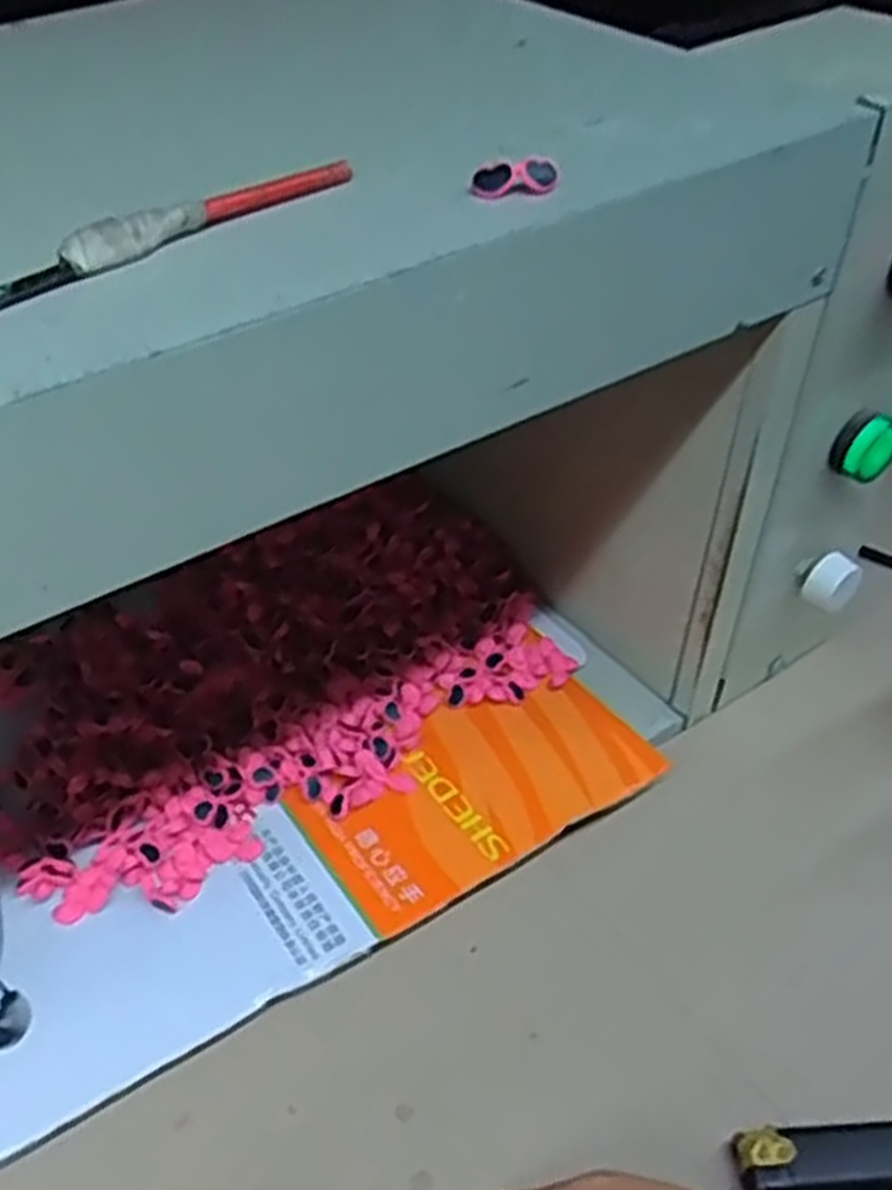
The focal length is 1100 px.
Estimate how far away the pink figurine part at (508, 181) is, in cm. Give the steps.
Edge pixels: (470, 182), (558, 175)
Actual span ≈ 2.4 cm
Apparent span = √((558 - 470)² + (182 - 175)²) = 88 px
Depth = focal length × actual span / apparent span = 1100 × 2.4 / 88 = 30.0 cm
